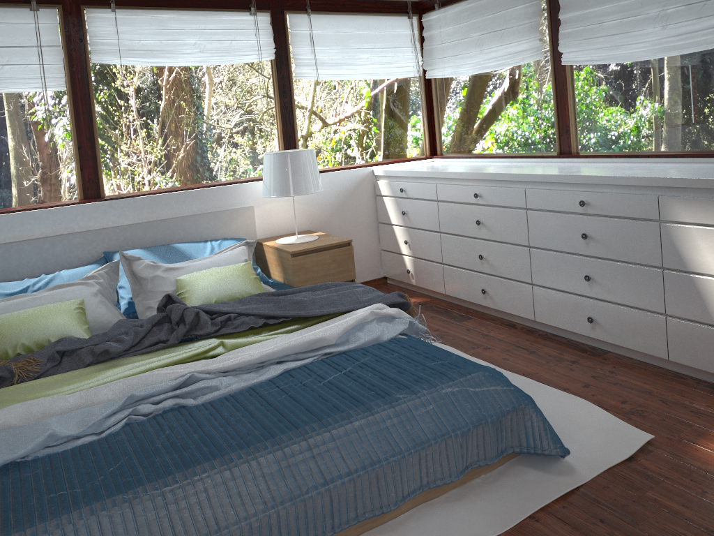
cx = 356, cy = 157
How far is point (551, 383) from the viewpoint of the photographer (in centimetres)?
272

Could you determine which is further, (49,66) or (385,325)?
(49,66)

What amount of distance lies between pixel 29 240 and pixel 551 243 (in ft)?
9.47

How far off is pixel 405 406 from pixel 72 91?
9.25 ft

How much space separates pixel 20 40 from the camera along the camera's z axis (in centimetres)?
355

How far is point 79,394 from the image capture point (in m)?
2.12

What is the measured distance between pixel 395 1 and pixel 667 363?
329cm

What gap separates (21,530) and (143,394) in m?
0.58

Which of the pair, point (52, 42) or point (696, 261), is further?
point (52, 42)

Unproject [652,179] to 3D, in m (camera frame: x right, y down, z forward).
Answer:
(1.31, 0.10, 2.69)

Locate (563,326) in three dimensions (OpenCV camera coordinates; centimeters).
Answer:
(109, 89, 321)

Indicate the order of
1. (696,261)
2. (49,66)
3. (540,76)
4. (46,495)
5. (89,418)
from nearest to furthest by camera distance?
(46,495)
(89,418)
(696,261)
(49,66)
(540,76)

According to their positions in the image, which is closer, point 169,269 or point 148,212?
point 169,269

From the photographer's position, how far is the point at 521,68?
4227 mm

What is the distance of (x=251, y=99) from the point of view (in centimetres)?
431

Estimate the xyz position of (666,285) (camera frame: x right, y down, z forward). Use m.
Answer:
(1.37, 0.56, 2.69)

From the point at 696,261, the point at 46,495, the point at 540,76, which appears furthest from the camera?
the point at 540,76

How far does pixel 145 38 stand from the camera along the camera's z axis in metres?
3.89

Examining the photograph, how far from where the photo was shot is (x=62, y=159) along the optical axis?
3.68m

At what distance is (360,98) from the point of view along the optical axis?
4.77 m

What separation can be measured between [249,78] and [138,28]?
2.65 ft

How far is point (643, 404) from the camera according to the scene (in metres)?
2.46

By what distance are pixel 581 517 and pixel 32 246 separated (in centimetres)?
304
